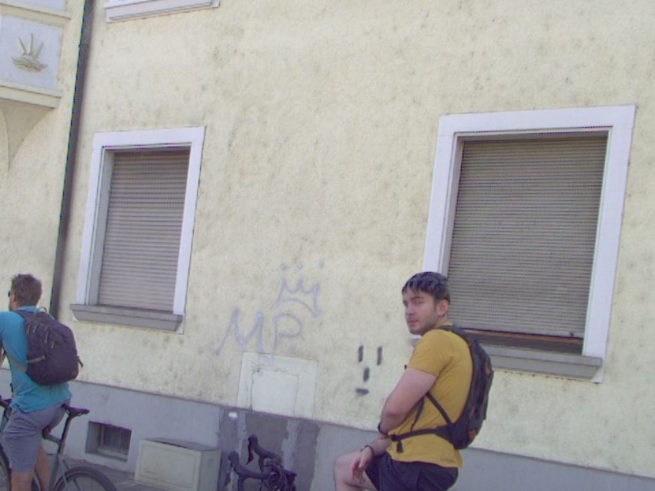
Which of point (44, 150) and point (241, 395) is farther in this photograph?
point (44, 150)

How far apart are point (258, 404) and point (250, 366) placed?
382 mm

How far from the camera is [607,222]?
256 inches

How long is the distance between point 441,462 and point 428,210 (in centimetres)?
388

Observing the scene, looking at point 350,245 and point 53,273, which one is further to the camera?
point 53,273

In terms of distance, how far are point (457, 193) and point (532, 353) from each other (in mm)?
1556

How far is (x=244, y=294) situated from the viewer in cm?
776

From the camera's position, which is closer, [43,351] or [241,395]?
[43,351]

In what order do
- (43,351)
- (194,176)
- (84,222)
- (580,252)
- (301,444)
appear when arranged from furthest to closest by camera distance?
(84,222) > (194,176) > (301,444) > (580,252) > (43,351)

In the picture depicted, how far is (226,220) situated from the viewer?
798 centimetres

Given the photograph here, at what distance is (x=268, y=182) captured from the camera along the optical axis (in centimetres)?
781

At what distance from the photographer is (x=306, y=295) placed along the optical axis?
7481mm

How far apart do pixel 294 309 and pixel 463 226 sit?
1.71m

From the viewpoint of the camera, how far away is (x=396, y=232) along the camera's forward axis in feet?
23.7

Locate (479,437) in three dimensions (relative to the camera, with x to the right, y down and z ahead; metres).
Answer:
(0.67, 0.83, 3.50)

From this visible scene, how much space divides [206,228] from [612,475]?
436 cm

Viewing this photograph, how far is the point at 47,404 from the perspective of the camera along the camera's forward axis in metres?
4.75

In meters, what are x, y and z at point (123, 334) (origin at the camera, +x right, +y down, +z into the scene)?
(-2.24, 0.92, 8.30)

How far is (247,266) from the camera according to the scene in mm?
7778

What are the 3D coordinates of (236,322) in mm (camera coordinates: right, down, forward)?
(-914, 737, 7718)

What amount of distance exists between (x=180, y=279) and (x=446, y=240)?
2773 mm

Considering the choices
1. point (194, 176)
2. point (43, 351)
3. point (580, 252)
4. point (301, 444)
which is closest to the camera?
point (43, 351)

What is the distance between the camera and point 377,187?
736cm
